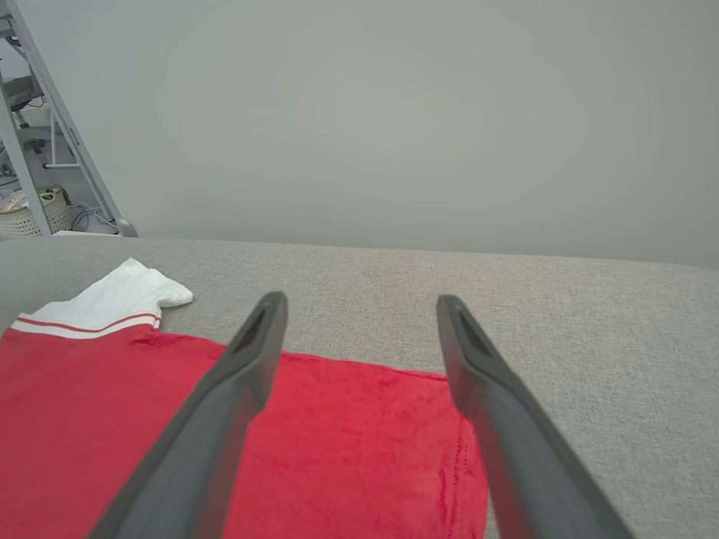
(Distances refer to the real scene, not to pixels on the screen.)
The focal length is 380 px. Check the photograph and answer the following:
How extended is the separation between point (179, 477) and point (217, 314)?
0.313m

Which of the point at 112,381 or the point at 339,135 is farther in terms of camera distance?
the point at 339,135

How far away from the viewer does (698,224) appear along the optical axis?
49.9 centimetres

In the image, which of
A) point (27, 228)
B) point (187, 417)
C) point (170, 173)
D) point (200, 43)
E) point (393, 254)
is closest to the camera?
point (187, 417)

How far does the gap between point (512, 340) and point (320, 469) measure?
0.580ft

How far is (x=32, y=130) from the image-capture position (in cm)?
252.1

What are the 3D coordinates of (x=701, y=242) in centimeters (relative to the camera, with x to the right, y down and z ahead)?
(46.7, -3.7, 51.2)

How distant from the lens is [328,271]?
40.9cm

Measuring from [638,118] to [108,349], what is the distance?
0.628 meters

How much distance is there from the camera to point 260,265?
0.426 meters

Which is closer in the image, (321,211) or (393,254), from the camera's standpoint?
(393,254)

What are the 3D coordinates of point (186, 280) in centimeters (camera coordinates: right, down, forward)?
(-19.3, 1.2, 40.8)

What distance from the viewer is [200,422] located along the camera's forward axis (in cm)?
6.8

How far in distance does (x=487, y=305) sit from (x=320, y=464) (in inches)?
7.86

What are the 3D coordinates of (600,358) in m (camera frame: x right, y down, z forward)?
(0.180, 0.067, 0.283)

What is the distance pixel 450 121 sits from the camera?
0.520 m

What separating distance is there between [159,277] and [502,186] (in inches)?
18.50

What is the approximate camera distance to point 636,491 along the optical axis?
20.6 cm

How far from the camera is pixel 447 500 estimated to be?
8.16 inches

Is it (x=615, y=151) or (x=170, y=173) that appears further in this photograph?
(x=170, y=173)

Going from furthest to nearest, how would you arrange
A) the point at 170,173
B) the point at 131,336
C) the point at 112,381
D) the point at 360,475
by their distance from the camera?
the point at 170,173
the point at 131,336
the point at 112,381
the point at 360,475

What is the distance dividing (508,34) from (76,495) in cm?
59.2

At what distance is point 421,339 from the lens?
0.310m
